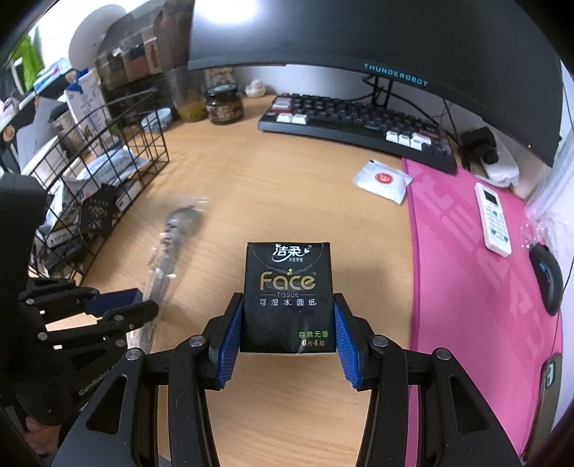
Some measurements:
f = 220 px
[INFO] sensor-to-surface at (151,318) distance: 6 in
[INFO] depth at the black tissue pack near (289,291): 4 in
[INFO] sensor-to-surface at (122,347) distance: 4 in
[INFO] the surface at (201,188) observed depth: 10 in
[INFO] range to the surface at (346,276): 7 in
